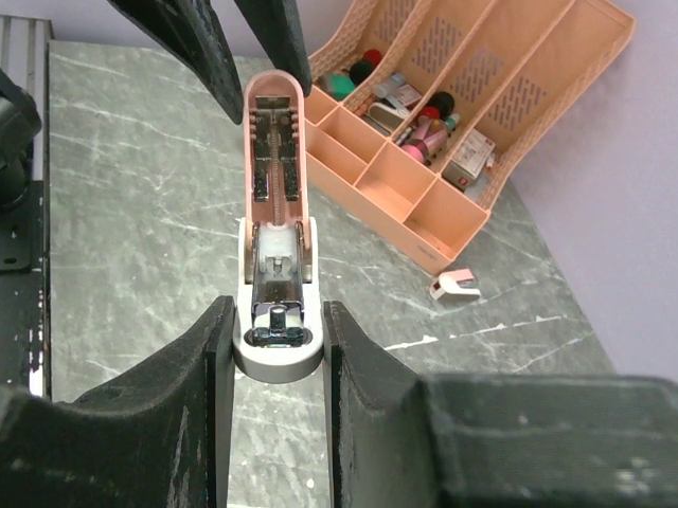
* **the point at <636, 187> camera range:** 0.647 metres
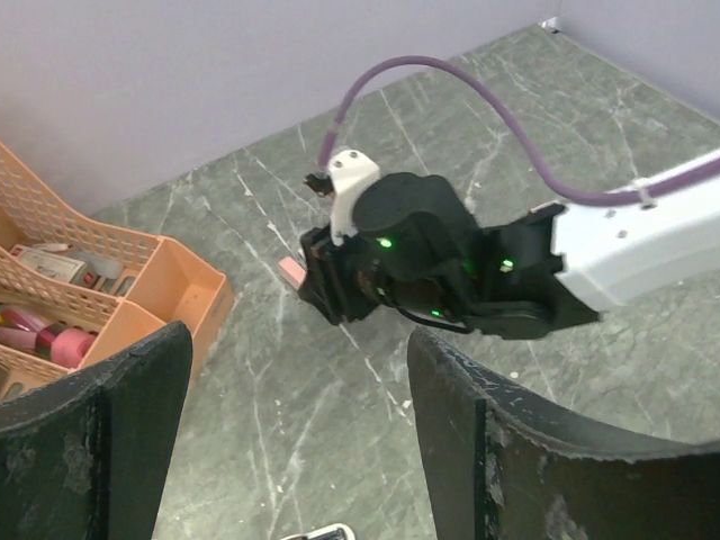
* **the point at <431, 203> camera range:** 0.323 metres
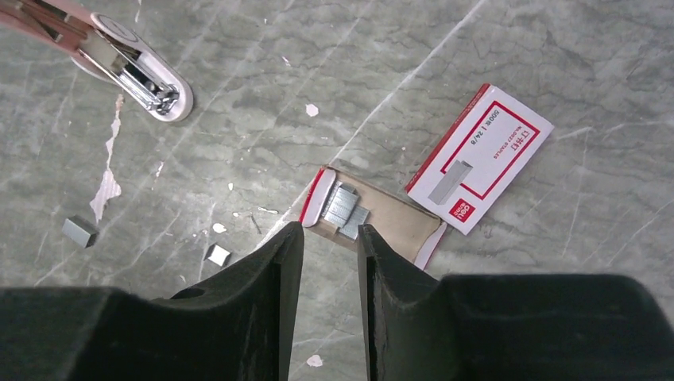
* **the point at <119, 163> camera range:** 0.220 metres
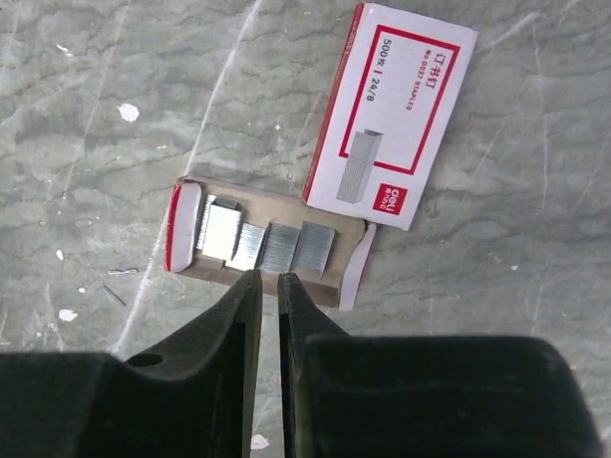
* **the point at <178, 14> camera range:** 0.146 metres
